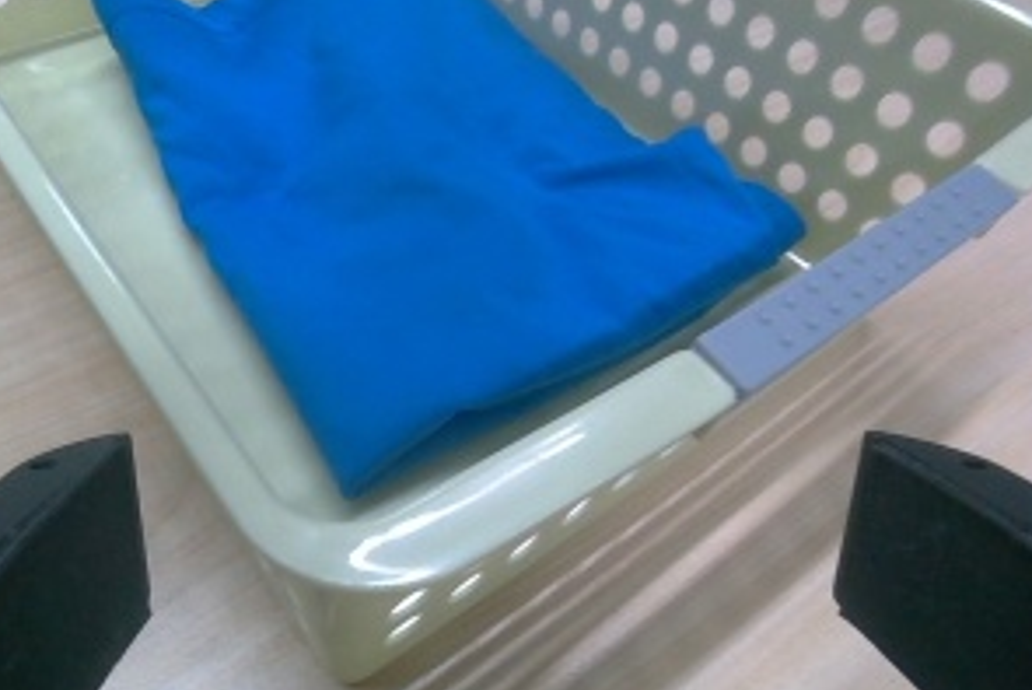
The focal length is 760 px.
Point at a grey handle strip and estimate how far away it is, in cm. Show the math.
Position in the image: (771, 334)
Opposite edges: (842, 249), (877, 302)
Span in the image = sqrt((877 - 842)^2 + (302 - 249)^2) = 64 px
Actual span ≈ 1.0 cm
Distance from the camera = focal length * actual span / span in the image = 760 * 1.0 / 64 = 11.9 cm
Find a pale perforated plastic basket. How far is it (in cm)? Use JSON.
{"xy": [900, 106], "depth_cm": 19.9}
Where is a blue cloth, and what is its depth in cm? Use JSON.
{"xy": [460, 246], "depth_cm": 20.4}
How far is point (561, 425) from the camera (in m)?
0.10
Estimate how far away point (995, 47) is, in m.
0.18
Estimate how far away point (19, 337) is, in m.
0.21
